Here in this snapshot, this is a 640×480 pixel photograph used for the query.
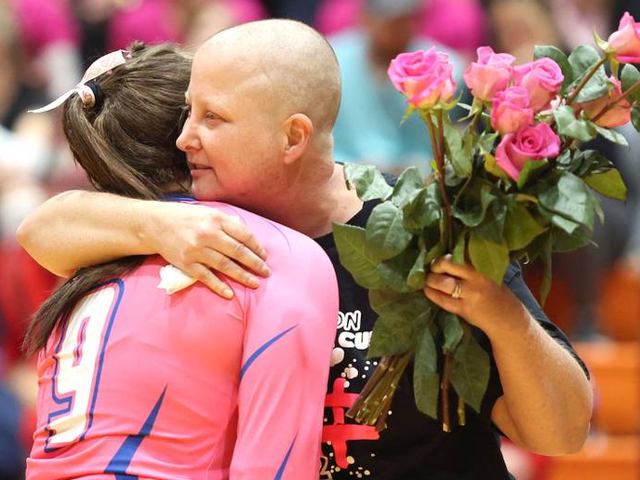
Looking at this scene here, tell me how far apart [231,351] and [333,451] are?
54cm

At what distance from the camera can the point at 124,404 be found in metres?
3.64

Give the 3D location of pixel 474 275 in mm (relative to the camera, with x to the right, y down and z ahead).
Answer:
(229, 53, 3573)

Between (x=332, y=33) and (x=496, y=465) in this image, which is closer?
(x=496, y=465)

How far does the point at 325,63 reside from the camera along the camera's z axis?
13.1 ft

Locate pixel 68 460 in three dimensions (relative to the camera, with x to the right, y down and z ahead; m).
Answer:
(-0.38, 0.34, 3.68)

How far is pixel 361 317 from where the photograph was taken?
4184 mm

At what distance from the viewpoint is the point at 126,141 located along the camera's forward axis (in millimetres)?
4026

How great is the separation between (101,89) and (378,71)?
5117 millimetres

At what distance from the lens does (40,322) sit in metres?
4.06

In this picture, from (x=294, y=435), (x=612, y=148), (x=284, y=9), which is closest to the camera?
(x=294, y=435)

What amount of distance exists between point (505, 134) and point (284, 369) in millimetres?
487

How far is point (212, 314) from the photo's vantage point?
366 centimetres

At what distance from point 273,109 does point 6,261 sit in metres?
5.87

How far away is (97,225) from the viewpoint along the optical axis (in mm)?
3969

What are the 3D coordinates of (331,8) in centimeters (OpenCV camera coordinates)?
(6, -112, 1172)

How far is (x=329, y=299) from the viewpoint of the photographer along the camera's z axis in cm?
378

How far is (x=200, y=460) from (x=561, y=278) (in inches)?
241

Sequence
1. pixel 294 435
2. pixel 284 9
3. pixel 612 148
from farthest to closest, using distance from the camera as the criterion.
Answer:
pixel 284 9 > pixel 612 148 > pixel 294 435

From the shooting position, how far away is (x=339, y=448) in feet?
13.5

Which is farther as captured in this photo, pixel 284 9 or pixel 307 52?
pixel 284 9

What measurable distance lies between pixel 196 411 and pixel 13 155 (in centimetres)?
663

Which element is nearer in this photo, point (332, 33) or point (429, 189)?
point (429, 189)
